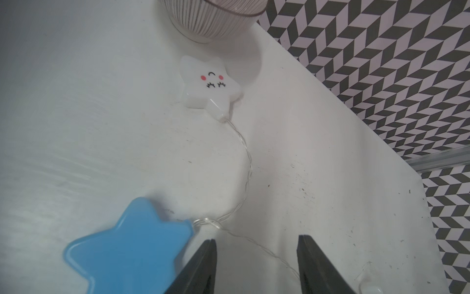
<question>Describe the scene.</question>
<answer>A blue star and a white star with a small face lie on a pale surface, with a thin cord running between them. A ribbed, cup-like object is partly in view at the top, and a black-and-white geometric pattern shows beyond the surface's edge. Two dark gripper fingers reach in from the bottom.</answer>
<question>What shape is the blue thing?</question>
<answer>It is shaped like a star with rounded points.</answer>
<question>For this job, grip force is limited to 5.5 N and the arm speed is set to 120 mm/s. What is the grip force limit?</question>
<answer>The grip force limit is 5.5 N.</answer>
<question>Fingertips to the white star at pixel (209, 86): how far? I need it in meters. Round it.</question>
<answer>About 0.13 metres</answer>
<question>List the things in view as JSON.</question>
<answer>["blue star", "white star with a face", "thin cord", "ribbed cup-like object", "pale surface", "black-and-white patterned area", "gripper fingers"]</answer>
